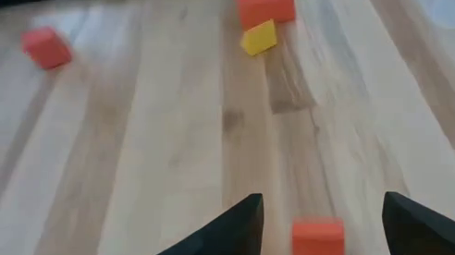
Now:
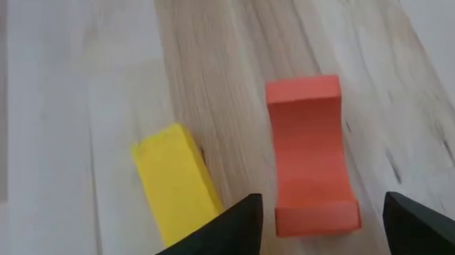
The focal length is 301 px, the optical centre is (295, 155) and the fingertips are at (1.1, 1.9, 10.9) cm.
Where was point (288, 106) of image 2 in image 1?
[306, 241]
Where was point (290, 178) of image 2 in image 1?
out of view
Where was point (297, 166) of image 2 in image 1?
out of view
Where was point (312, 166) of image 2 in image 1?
out of view
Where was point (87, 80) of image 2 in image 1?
[166, 195]
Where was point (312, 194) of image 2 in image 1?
out of view
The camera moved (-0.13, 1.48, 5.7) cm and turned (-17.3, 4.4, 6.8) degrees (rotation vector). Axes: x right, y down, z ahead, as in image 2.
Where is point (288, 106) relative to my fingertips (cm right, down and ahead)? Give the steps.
In image 1: (306, 241)
Lens distortion: small
Corrected for the turn = (306, 241) rotated by (17.3, -4.4, -6.8) degrees = (287, 148)
Shift in y = 148 − 106 = 42 px
Pixels from centre = 148 − 155 = -7 px
Depth = (focal length × move down − pixels from centre × move ahead) / shift = (301 × 1.48 − (-7) × 5.7) / 42 = (445.48 − (-39.9)) / 42 = 485.38 / 42 = 11.6 cm
Right of the camera = (x − centre x) × depth / focal length = (288 − 295) × 11.6 / 301 = -0.3 cm
Down from the camera = (y − centre y) × depth / focal length = (106 − 155) × 11.6 / 301 = -1.9 cm
Offset = (right, down, depth) − fingertips = (-0.3, -1.9, 11.6) − (1.1, 1.9, 10.9) = (-1.4, -3.8, 0.7) cm
Between the fingers? no
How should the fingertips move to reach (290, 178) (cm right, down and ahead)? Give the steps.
In image 1: out of view, so can't triangulate
Estimated depth ≈ 12.9 cm
Right of the camera = (x − centre x) × depth / focal length = (290 − 295) × 12.9 / 301 = -0.2 cm
Down from the camera = (y − centre y) × depth / focal length = (178 − 155) × 12.9 / 301 = 1.0 cm
Offset = (right, down, depth) − fingertips = (-0.2, 1.0, 12.9) − (1.1, 1.9, 10.9) = (-1.3, -0.9, 2.0) cm
Between the fingers? no
